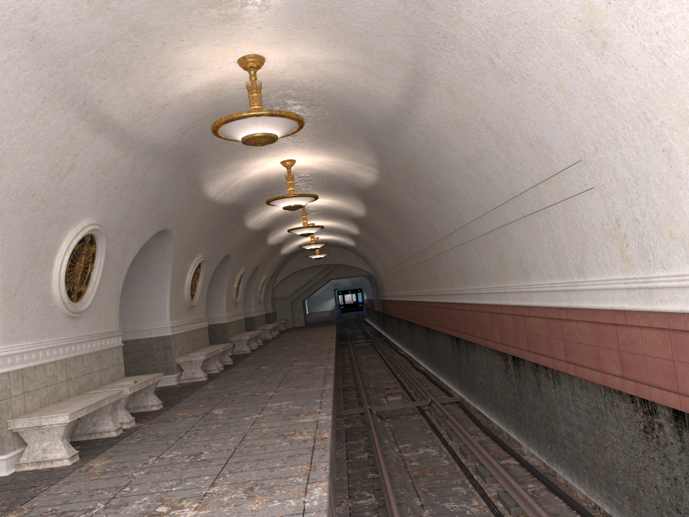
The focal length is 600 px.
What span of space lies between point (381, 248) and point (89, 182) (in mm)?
14275

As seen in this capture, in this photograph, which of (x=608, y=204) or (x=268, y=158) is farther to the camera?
(x=268, y=158)

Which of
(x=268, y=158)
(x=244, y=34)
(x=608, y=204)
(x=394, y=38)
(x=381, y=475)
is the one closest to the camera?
(x=608, y=204)

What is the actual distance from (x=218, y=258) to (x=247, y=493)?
11478 millimetres

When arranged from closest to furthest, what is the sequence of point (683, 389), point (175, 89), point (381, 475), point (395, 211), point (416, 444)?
1. point (683, 389)
2. point (175, 89)
3. point (381, 475)
4. point (416, 444)
5. point (395, 211)

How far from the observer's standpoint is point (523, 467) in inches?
291

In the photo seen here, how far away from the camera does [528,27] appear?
4170 millimetres

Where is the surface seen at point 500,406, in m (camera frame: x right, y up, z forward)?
(2.43, -2.32, 9.33)

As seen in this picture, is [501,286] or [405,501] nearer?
[405,501]

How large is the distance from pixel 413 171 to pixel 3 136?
5.95 metres

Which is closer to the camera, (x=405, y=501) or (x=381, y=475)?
(x=405, y=501)

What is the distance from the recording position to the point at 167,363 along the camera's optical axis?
38.6 feet

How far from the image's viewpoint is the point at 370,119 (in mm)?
8172

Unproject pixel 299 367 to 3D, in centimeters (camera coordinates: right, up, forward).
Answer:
(-91, -222, 1212)

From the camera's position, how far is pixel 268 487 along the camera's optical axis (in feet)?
14.4

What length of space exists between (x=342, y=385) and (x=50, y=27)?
41.8 feet

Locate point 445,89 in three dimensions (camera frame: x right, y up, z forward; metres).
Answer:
(1.01, 1.70, 6.01)

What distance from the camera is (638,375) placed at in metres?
4.59

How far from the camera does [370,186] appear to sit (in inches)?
495

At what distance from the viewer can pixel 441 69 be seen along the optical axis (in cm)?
566

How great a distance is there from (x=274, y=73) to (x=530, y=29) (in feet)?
11.6

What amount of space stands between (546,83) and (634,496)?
3.53 m

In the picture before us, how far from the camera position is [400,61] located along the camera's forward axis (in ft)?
19.6
